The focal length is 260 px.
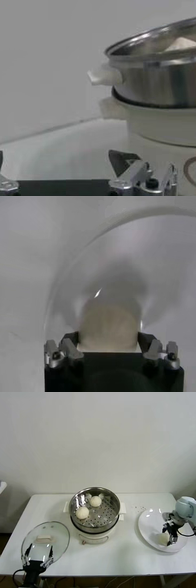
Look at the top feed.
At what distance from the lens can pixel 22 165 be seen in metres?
0.594

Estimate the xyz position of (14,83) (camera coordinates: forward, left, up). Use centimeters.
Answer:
(71.3, 23.3, 3.9)

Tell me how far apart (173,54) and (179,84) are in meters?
0.037

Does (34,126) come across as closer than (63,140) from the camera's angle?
No

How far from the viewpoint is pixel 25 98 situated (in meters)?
0.730

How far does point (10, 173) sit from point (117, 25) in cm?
46.3

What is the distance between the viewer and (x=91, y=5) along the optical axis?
2.274ft

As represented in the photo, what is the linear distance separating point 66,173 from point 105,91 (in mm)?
303

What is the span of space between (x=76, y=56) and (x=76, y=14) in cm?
11.0

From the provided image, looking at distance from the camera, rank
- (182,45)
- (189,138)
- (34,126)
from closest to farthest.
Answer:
(189,138) < (182,45) < (34,126)

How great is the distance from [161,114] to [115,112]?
8.5cm

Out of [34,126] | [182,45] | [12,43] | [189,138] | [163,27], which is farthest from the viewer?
[34,126]

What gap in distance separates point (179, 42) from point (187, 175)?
238mm

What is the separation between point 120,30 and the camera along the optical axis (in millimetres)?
727

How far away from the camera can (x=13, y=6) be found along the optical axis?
65.6 cm

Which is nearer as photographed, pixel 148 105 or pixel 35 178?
pixel 148 105

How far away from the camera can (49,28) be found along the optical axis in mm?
689

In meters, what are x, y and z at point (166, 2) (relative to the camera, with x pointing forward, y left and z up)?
(0.727, -0.172, 0.246)

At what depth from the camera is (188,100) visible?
34.1 centimetres

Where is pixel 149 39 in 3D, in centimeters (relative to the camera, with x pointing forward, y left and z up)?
(55.4, -9.7, 11.7)

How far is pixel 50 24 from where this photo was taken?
0.687 metres

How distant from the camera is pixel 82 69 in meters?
0.737

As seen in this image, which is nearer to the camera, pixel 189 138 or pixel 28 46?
pixel 189 138
